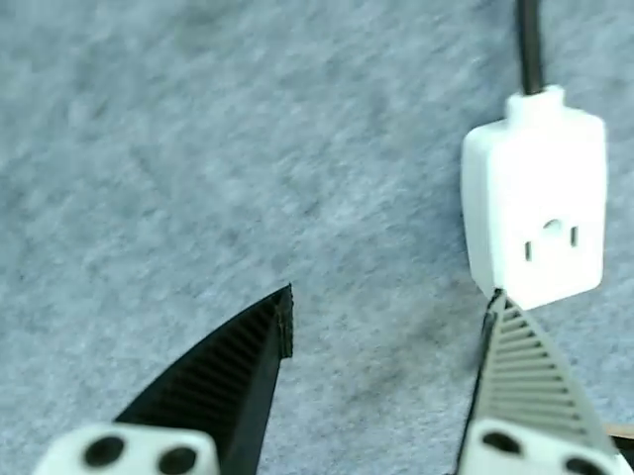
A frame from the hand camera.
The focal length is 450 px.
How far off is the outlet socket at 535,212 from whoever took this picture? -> The depth is 110mm.
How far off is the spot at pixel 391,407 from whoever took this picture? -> The depth is 180mm.
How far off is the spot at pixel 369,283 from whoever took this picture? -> The depth is 141mm.
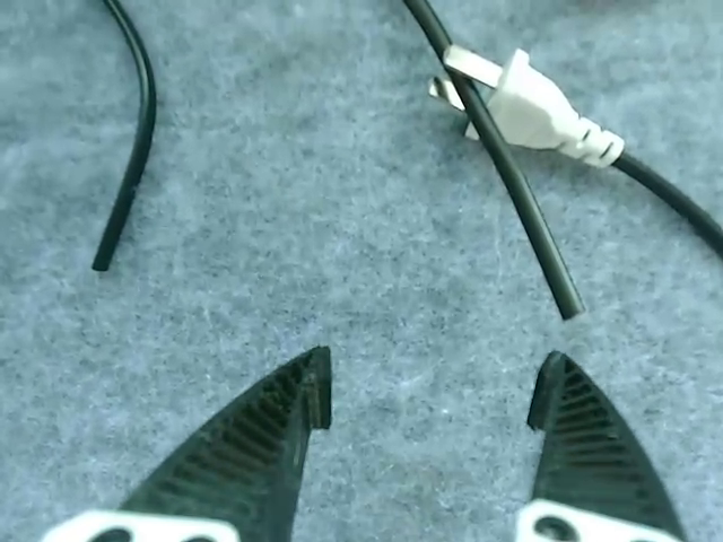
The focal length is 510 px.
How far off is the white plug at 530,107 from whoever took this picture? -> The depth is 126mm.
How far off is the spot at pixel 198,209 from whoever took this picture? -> The depth is 148mm.
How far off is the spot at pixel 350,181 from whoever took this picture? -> The depth is 146mm.
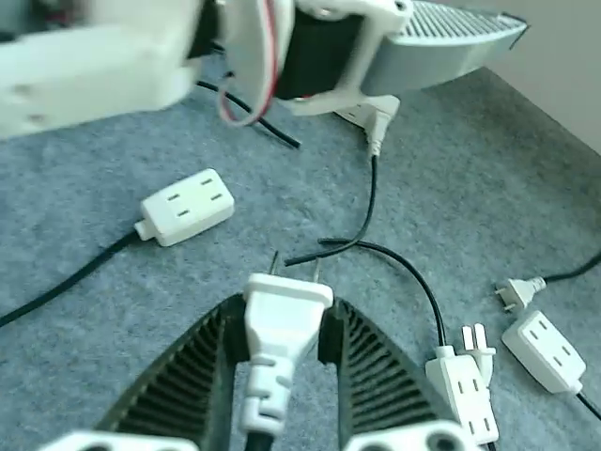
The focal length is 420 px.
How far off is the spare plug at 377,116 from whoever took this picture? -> The depth is 324mm.
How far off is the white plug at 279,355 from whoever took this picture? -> The depth is 108mm.
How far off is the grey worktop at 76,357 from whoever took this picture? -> The depth is 213mm.
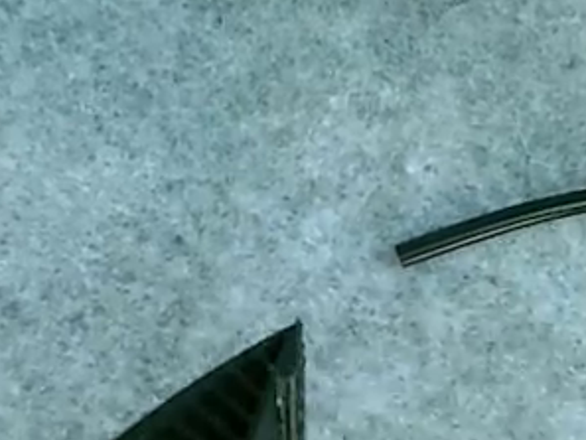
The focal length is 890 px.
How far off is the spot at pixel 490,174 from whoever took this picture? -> The depth is 142mm.
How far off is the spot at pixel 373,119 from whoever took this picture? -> The depth is 140mm.
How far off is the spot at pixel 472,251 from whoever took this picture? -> The depth is 145mm.
